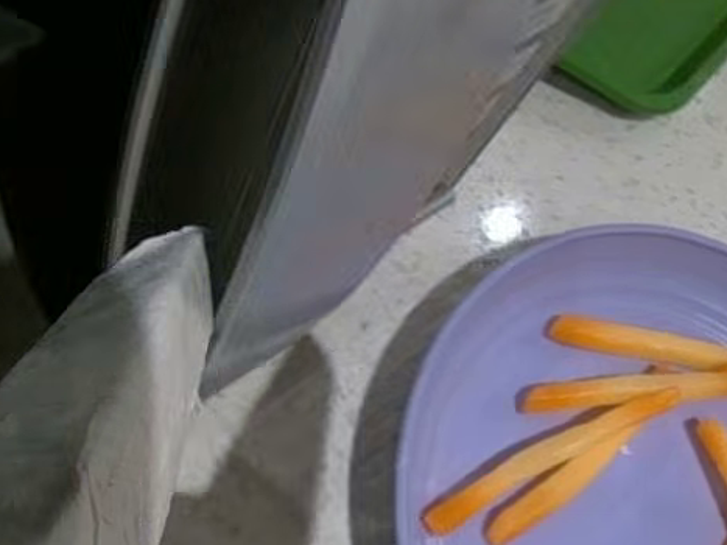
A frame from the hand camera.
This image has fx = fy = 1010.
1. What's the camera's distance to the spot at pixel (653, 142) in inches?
It's roughly 13.7 in from the lens.
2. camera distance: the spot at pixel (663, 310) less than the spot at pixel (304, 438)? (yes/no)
no
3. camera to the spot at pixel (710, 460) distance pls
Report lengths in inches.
Depth: 11.6 in.
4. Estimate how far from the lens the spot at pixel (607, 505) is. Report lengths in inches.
I'd say 11.1 in.
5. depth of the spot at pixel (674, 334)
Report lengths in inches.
That's 12.1 in.
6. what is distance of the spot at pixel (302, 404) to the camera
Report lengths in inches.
I'd estimate 10.7 in.
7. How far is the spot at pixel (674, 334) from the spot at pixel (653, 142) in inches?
Approximately 3.1 in.
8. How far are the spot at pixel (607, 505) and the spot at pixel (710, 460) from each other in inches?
1.6 in or so.
